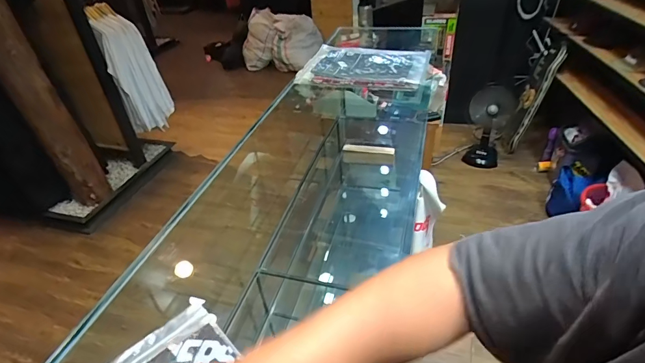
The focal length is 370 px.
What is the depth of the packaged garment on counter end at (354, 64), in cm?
111.3
